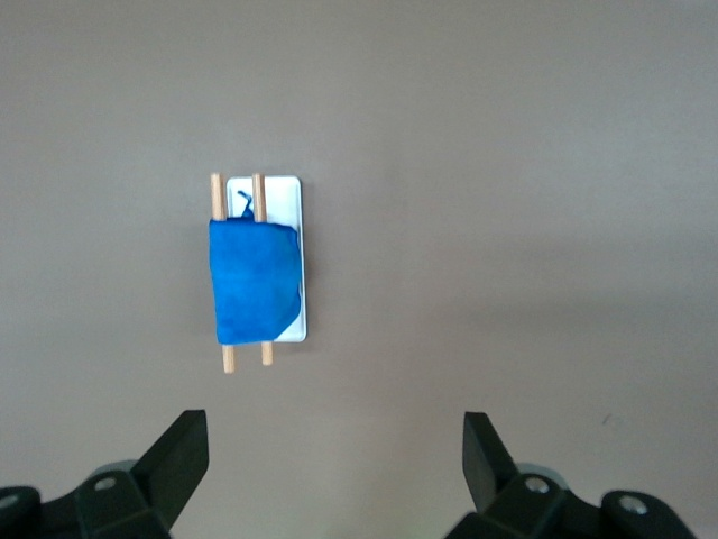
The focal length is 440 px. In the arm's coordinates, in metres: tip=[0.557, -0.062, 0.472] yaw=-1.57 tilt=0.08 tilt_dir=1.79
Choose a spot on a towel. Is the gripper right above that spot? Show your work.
Towel: at (256, 283)
Where the gripper would land: (380, 282)
Gap right in the picture: about -0.144 m
Gap up in the picture: about 0.016 m
Picture right, in the arm's axes = (cos(yaw), sin(yaw)) = (cos(-1.57), sin(-1.57)) = (0.001, -1.000)
Picture up, in the arm's axes = (-sin(yaw), cos(yaw)) = (1.000, 0.001)
Move = gap right * picture right + gap up * picture up = -0.144 * (0.001, -1.000) + 0.016 * (1.000, 0.001) = (0.016, 0.144) m
New position = tip + move = (0.557, -0.062) + (0.016, 0.144) = (0.573, 0.082) m
Distance to move = sqrt(0.016^2 + 0.144^2) = 0.145 m
Lined up (within 0.02 m)? 0.145 >= 0.02, so no
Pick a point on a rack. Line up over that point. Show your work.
Rack: at (259, 199)
Where the gripper would land: (380, 282)
Gap right in the picture: about -0.139 m
Gap up in the picture: about 0.117 m
Picture right, in the arm's axes = (cos(yaw), sin(yaw)) = (cos(-1.57), sin(-1.57)) = (0.001, -1.000)
Picture up, in the arm's axes = (-sin(yaw), cos(yaw)) = (1.000, 0.001)
Move = gap right * picture right + gap up * picture up = -0.139 * (0.001, -1.000) + 0.117 * (1.000, 0.001) = (0.117, 0.139) m
New position = tip + move = (0.557, -0.062) + (0.117, 0.139) = (0.674, 0.077) m
Distance to move = sqrt(0.117^2 + 0.139^2) = 0.182 m
Lined up already (within 0.02 m)? 0.182 >= 0.02, so no
